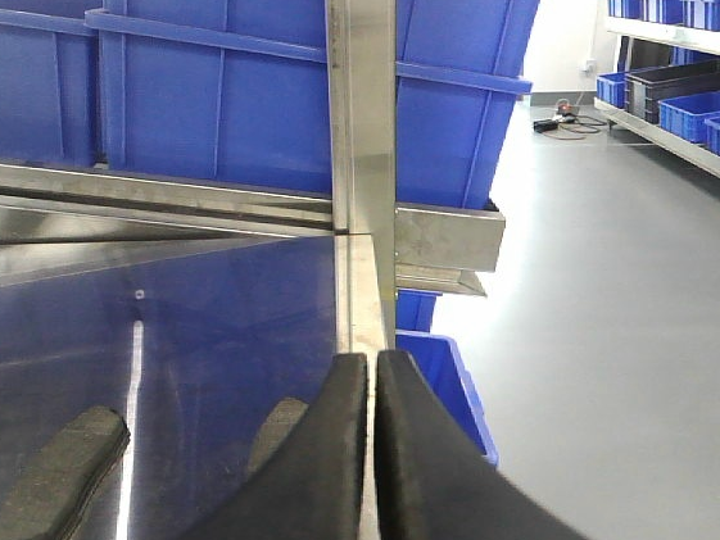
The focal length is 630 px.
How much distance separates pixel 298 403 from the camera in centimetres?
37.7

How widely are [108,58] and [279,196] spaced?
0.23 metres

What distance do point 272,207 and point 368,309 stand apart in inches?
8.93

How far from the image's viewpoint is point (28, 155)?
74.1cm

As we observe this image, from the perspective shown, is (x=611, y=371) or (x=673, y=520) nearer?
(x=673, y=520)

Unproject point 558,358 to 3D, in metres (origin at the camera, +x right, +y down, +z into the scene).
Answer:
(0.612, 0.272, 1.956)

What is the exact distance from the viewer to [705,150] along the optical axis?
3.24 meters

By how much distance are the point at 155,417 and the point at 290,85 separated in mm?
407

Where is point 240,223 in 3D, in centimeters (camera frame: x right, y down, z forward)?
(-12.6, -4.9, 67.0)

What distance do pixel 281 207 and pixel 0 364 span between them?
32.0 centimetres

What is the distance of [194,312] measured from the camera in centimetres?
50.4

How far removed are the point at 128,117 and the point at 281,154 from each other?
168 mm

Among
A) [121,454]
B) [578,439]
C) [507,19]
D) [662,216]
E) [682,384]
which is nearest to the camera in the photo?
[121,454]

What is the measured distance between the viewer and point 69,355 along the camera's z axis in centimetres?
44.7

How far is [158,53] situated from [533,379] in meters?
1.51

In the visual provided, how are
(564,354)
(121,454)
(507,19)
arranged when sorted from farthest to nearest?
(564,354) → (507,19) → (121,454)

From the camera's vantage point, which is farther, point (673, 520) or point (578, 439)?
point (578, 439)

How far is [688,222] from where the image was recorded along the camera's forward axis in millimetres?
2958

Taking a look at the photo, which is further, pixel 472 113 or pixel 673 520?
pixel 673 520

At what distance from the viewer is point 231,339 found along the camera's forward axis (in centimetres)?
46.5

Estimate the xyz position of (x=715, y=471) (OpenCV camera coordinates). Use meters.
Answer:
(0.840, 0.476, 1.516)

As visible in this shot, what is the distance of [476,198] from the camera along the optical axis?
29.24 inches

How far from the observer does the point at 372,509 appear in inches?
12.60
